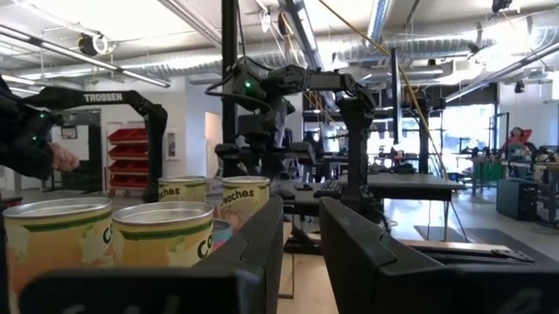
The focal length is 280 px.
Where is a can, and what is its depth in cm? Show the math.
Position in the image: (162, 235)
Opposite edges: (113, 233), (211, 233)
Size in the image = 211 - 113 = 98 px
Real size ≈ 6.3 cm
Distance = focal length · real size / size in the image = 280 · 6.3 / 98 = 18.0 cm
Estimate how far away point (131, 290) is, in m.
0.035
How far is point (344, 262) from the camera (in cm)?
8.0
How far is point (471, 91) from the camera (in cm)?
534.0
